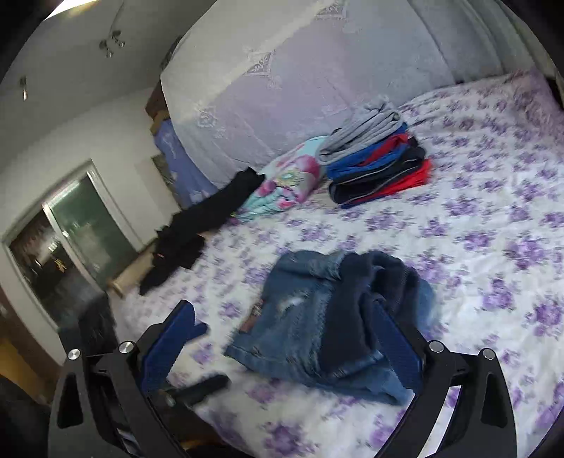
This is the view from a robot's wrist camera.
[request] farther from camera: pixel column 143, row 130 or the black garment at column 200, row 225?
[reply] It's pixel column 143, row 130.
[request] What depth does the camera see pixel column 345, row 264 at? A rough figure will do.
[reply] Its depth is about 21 cm.
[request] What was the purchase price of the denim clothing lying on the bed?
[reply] The purchase price of the denim clothing cannot be determined from the photo.
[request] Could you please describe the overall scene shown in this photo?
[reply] The photo shows a tilted view of a bed covered with white fabric bearing a purple floral pattern. Denim clothing lies near the centre, with a stack of folded garments and other loose fabric farther back. Black and blue gripper parts appear along the lower edge, and a window or glass door is visible on the left.
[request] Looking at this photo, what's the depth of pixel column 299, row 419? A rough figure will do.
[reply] Pixel column 299, row 419 sits about 17 cm away.
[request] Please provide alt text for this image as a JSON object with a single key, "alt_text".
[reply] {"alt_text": "Denim clothing and a stack of folded garments on a bed with a purple floral cover, with gripper fingers visible in the foreground."}
